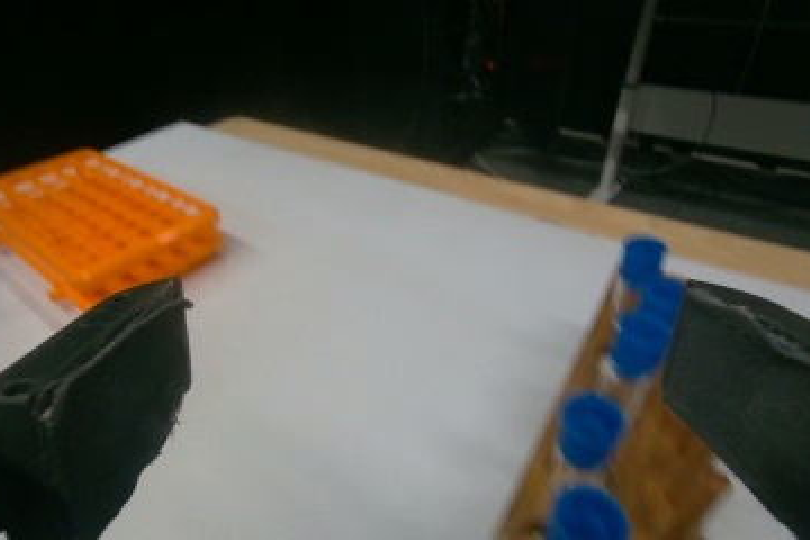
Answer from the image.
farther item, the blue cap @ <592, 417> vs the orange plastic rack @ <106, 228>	the orange plastic rack
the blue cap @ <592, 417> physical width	1.6 cm
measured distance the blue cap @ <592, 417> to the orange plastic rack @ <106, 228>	38.4 cm
